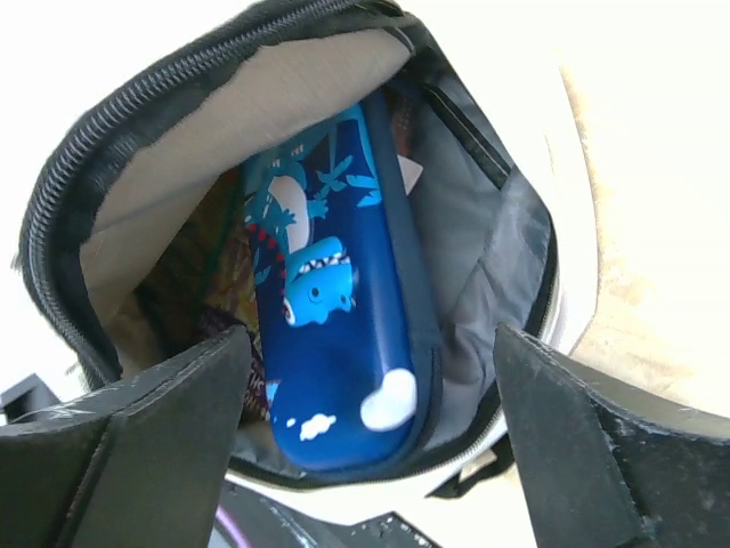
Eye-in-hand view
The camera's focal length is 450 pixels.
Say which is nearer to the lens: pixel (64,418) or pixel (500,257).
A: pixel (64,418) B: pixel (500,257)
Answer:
A
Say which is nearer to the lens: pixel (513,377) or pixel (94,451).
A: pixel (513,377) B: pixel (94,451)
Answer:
B
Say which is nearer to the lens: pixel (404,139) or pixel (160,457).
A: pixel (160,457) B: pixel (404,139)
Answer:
A
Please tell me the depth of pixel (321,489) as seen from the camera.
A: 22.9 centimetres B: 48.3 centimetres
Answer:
A
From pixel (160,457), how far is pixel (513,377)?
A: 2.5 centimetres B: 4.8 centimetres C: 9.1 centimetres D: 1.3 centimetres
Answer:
C
